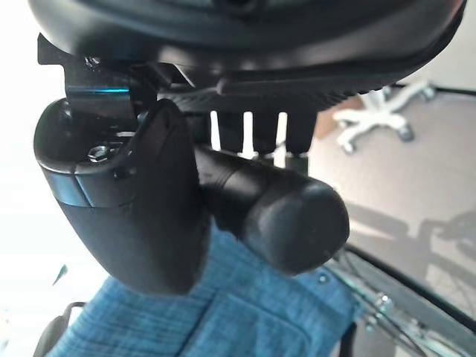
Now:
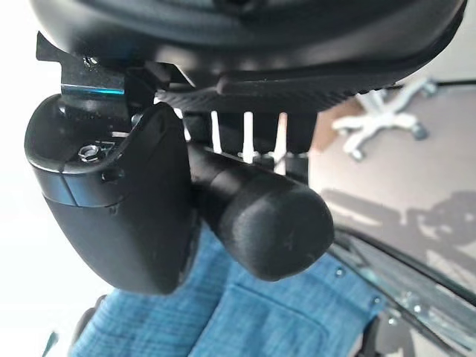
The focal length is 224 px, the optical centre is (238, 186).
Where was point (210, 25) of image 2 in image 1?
on the gripper
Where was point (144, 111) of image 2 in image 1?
on the gripper
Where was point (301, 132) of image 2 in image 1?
on the gripper
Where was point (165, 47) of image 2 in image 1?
on the gripper
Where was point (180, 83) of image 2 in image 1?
on the gripper
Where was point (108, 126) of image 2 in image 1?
on the gripper
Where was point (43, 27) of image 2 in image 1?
on the gripper
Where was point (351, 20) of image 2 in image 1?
on the gripper
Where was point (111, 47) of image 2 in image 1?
on the gripper
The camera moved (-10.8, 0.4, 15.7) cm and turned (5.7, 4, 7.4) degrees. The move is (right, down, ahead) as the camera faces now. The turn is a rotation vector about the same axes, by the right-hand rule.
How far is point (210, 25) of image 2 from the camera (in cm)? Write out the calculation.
Same point in image 1: it moves with the camera, so can't triangulate
Depth by eye ≈ 4.3 cm
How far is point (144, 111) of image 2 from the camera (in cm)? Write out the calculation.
Same point in image 1: it moves with the camera, so can't triangulate
Depth by eye ≈ 5.5 cm
